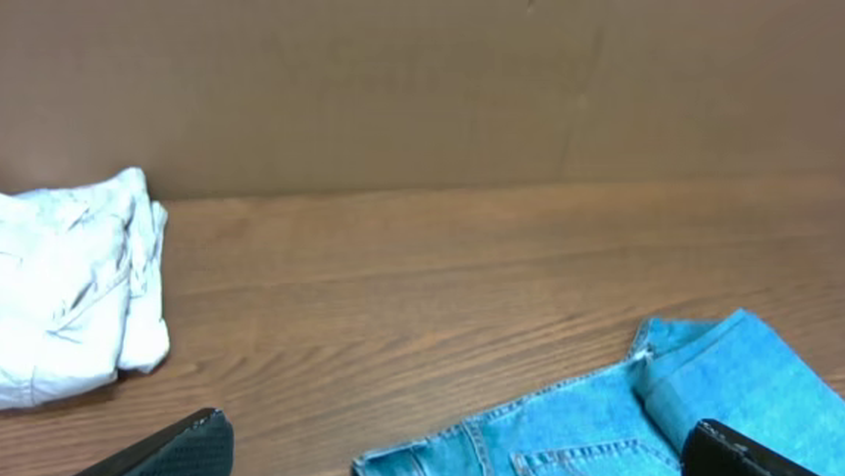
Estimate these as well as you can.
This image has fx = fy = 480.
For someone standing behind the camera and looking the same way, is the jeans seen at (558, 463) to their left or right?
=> right
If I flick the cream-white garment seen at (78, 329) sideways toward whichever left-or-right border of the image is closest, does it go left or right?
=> left
